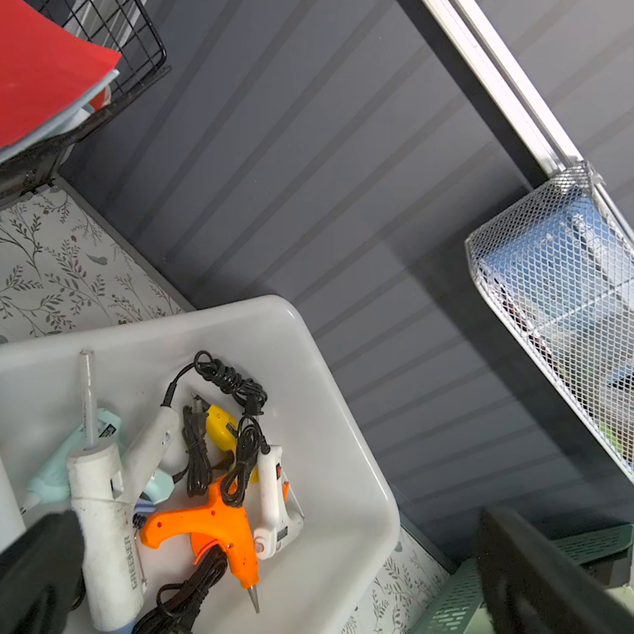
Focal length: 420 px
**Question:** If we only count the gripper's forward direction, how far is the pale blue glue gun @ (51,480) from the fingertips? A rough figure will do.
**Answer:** 0.19 metres.

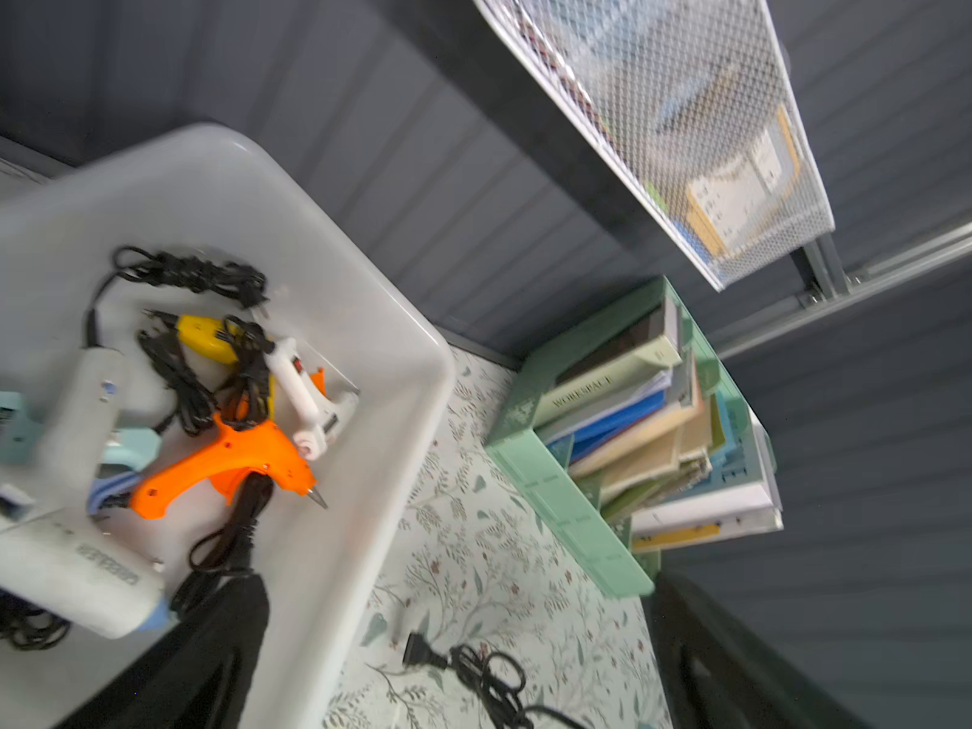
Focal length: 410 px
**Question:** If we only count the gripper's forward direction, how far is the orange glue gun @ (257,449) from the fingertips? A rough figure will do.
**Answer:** 0.22 metres.

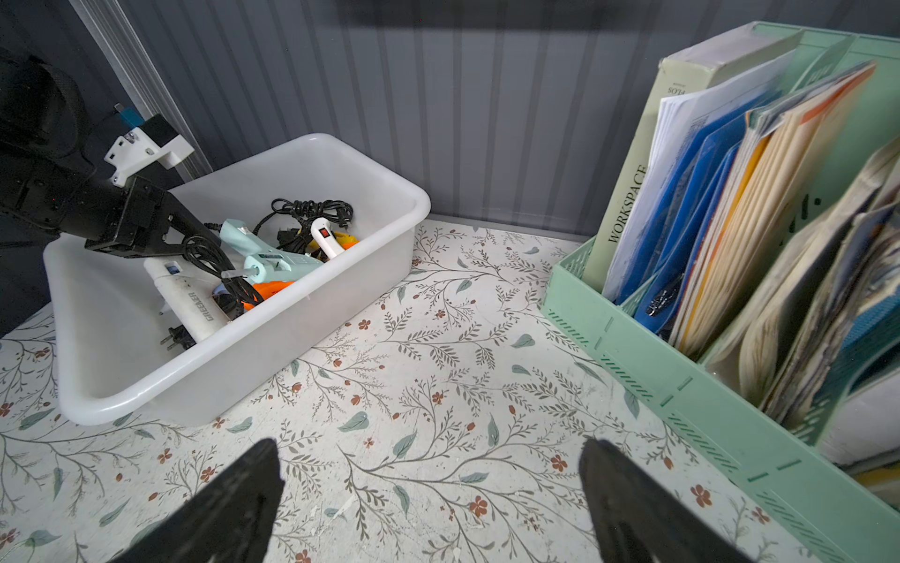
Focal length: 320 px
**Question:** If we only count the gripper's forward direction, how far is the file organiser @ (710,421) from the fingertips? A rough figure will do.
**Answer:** 0.15 metres.

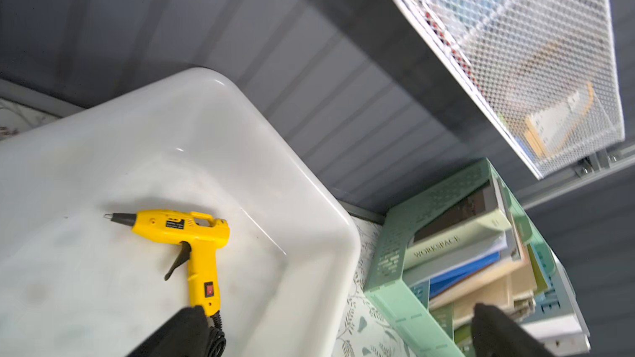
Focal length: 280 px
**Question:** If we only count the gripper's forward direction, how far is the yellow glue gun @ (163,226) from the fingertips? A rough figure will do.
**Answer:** 0.19 metres.

